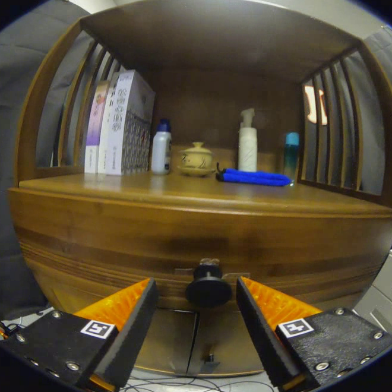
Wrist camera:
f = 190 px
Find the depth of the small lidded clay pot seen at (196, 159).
about 39.5cm
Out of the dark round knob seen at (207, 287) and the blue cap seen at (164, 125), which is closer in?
the dark round knob
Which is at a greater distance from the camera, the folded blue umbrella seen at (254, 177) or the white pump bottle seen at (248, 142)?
the white pump bottle
